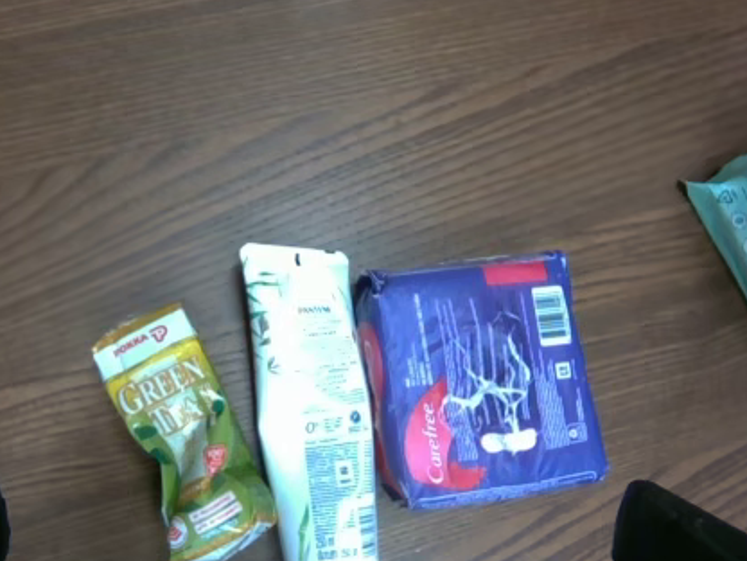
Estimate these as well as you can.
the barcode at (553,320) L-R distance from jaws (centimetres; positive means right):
14
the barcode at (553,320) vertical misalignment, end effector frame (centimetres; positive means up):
-8
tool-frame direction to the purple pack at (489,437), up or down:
down
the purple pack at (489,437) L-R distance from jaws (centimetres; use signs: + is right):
10
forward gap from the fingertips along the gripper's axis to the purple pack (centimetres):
17
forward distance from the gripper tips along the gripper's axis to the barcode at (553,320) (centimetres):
21
